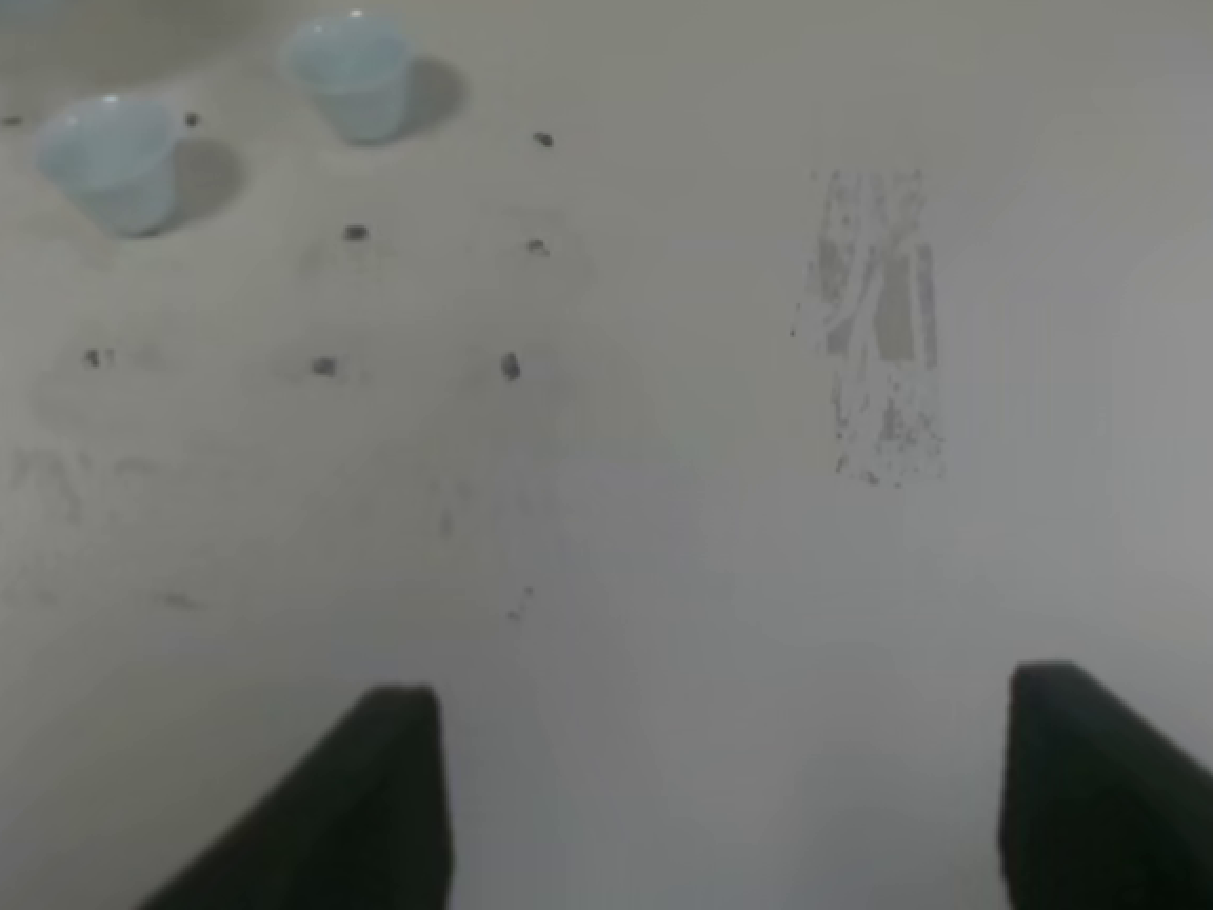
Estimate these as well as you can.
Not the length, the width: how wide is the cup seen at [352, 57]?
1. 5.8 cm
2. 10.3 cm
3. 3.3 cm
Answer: 1
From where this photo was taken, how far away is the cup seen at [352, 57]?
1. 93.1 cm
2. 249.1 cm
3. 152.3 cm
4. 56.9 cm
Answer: 4
